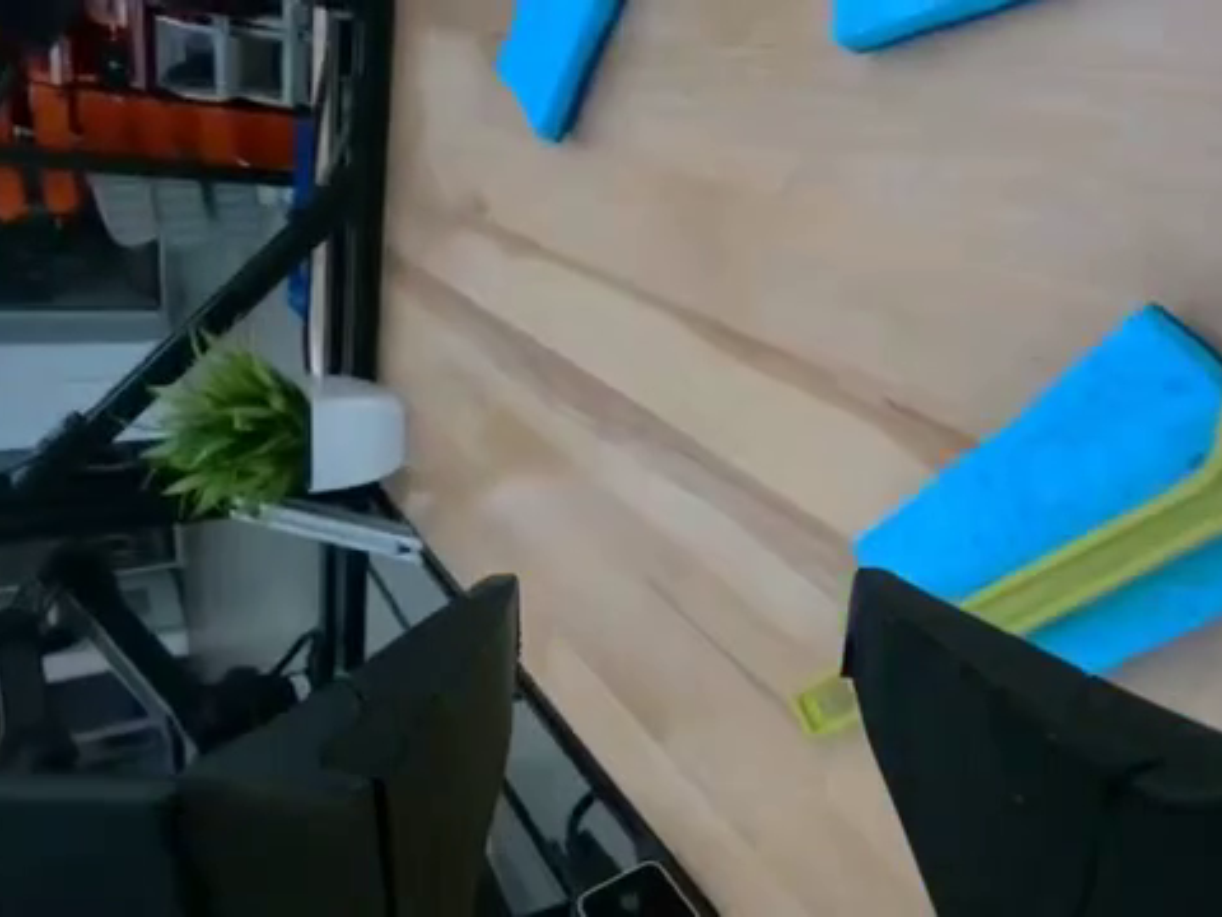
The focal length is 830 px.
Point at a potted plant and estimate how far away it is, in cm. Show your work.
Location: (273, 436)
Opposite edges: (164, 419), (398, 468)
Size in pixels = √((398 - 164)² + (468 - 419)²) = 239 px
True size ≈ 15.2 cm
Distance = focal length · true size / size in pixels = 830 · 15.2 / 239 = 52.8 cm
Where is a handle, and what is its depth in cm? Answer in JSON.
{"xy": [1218, 505], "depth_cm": 15.6}
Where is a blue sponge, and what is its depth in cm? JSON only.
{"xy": [1111, 436], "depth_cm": 18.1}
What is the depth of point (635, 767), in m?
0.384
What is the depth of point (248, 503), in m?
0.554
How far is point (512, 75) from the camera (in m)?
0.381
